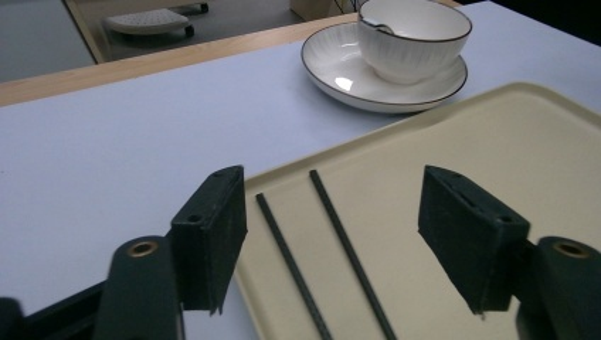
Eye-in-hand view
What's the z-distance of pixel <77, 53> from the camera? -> ~113.7 centimetres
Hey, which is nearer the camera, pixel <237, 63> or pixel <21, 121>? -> pixel <21, 121>
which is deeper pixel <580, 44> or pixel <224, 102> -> pixel <580, 44>
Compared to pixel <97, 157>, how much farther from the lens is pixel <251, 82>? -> ~8.5 centimetres
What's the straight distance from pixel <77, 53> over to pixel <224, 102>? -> ~116.5 centimetres
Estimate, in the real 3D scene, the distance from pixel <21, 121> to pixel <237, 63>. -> ~22.8 centimetres
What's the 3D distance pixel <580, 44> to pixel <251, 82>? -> ~47.1 centimetres
